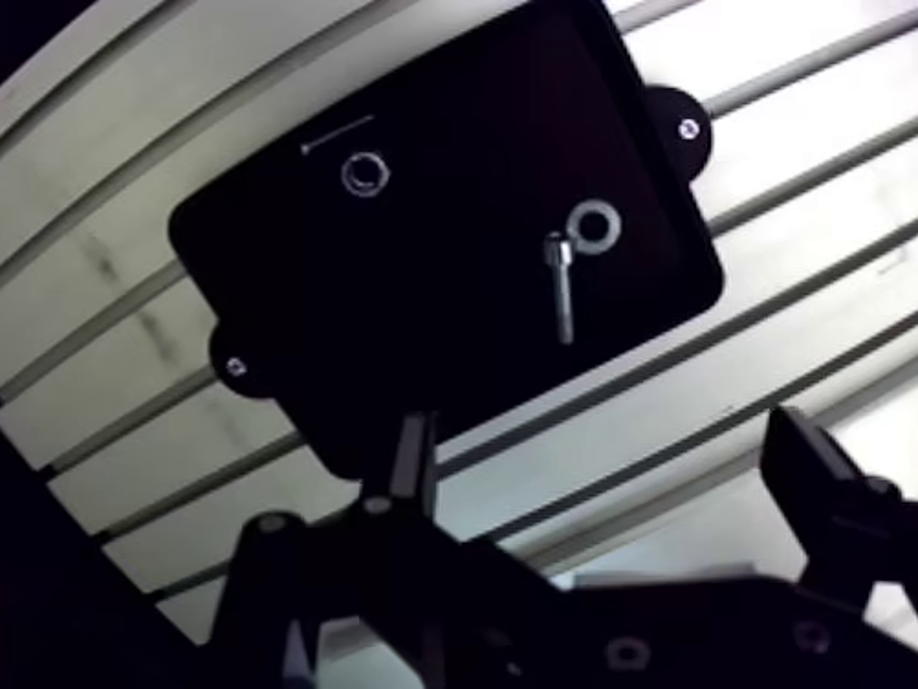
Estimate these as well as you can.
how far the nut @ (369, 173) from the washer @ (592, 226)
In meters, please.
0.095 m
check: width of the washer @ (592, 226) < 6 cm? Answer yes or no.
yes
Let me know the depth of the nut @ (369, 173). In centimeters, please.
27.3 cm
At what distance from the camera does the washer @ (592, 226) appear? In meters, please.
0.290 m
